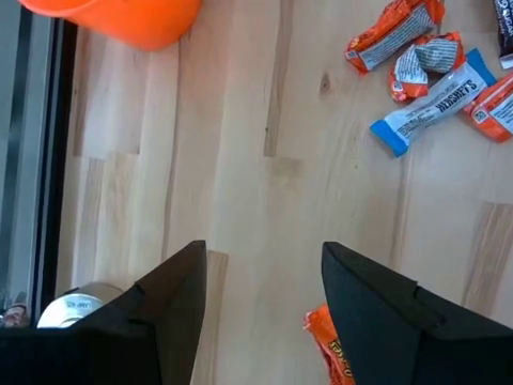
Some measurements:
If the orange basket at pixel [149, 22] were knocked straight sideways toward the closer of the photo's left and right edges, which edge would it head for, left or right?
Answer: Left
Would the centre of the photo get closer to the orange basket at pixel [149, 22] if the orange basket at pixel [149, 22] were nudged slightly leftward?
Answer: No
